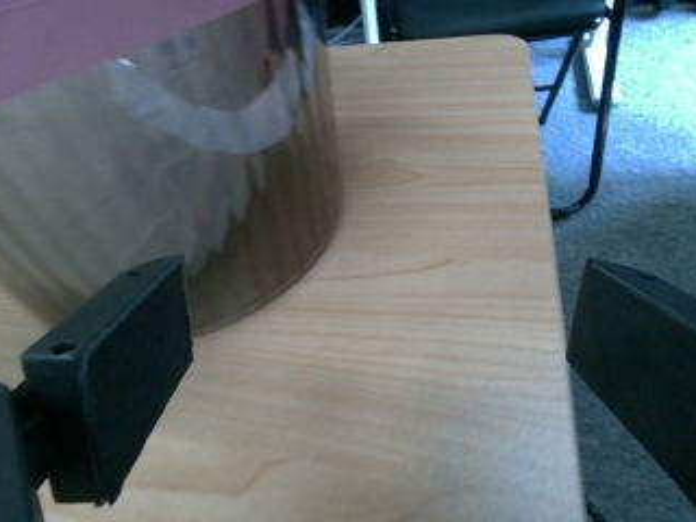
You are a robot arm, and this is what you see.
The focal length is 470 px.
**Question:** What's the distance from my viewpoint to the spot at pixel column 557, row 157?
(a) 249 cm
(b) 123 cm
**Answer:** b

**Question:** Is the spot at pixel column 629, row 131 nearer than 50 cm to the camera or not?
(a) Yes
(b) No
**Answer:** b

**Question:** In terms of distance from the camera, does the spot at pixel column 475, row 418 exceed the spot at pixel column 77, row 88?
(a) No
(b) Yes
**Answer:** b

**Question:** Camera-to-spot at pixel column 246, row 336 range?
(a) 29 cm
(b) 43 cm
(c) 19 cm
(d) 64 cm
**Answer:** c

